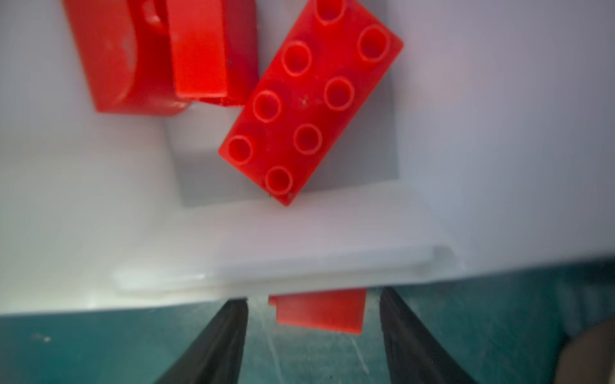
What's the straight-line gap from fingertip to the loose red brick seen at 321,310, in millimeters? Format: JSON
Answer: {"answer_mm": 9}
